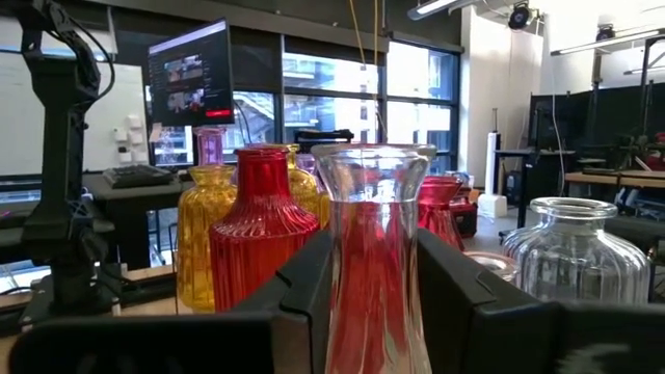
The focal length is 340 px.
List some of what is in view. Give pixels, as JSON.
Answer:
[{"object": "clear vase", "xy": [370, 259]}]

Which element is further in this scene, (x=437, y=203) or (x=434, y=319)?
(x=437, y=203)

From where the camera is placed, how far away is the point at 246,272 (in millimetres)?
165

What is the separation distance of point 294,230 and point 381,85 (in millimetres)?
4368

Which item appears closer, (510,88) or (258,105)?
(258,105)

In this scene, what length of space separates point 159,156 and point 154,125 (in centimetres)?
183.1

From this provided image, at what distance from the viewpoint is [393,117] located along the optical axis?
175.35 inches

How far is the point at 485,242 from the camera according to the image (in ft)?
11.680

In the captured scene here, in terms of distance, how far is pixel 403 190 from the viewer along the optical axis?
0.093 meters

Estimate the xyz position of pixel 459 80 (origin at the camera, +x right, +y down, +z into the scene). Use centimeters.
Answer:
(173.4, -154.1, 480.5)

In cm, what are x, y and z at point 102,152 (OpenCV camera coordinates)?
(-201.8, -31.1, 286.7)

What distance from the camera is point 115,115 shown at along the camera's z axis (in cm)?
288.1

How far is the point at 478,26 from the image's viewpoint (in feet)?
15.083

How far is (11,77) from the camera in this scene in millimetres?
2533

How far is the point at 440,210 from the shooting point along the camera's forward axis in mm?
228

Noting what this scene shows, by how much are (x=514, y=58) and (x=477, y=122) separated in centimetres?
110.4

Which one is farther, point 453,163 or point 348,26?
point 453,163

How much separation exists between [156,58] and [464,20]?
4.513 metres
